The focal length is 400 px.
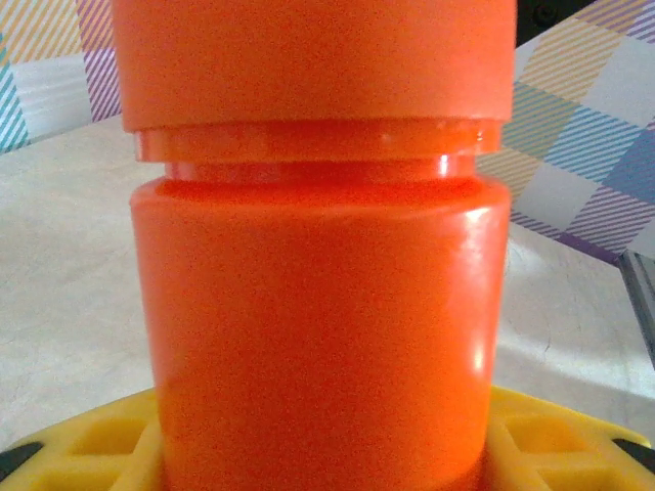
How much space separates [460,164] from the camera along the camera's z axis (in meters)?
0.054

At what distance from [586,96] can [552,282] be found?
26.3cm

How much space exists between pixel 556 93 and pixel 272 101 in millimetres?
634

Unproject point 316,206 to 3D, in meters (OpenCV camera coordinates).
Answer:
(-0.001, -0.005, 0.045)

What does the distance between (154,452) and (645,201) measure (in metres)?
0.717

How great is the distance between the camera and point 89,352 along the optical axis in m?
0.279

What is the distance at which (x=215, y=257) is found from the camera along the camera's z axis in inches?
1.87

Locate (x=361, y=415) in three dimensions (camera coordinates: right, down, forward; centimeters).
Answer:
(0.5, 2.2, 5.1)

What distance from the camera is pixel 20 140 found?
44.5 cm

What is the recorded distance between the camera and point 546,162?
1.956 ft

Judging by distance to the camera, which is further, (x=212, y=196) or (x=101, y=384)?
(x=101, y=384)

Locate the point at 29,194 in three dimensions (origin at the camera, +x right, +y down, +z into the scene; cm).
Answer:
(-28.1, -5.0, 38.2)

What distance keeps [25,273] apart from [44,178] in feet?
0.451

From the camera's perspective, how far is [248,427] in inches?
2.07

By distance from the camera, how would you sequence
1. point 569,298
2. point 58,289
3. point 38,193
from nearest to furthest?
point 58,289
point 38,193
point 569,298

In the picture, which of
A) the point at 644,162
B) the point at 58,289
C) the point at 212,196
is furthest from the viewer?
the point at 644,162

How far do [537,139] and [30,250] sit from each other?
0.637 meters

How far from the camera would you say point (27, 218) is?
1.175 feet

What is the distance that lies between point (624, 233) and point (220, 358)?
72.9 centimetres

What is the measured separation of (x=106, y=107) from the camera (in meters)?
0.537

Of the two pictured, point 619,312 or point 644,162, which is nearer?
point 619,312

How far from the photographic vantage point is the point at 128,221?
388 millimetres

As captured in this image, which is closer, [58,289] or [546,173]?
[58,289]
